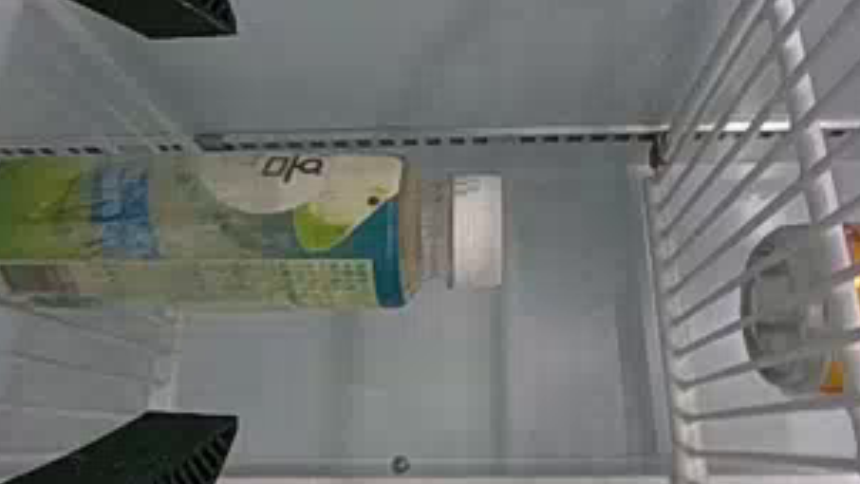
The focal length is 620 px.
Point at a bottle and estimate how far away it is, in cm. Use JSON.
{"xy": [252, 232], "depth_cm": 19.5}
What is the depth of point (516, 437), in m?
0.353
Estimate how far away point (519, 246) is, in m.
0.383
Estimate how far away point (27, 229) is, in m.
0.197
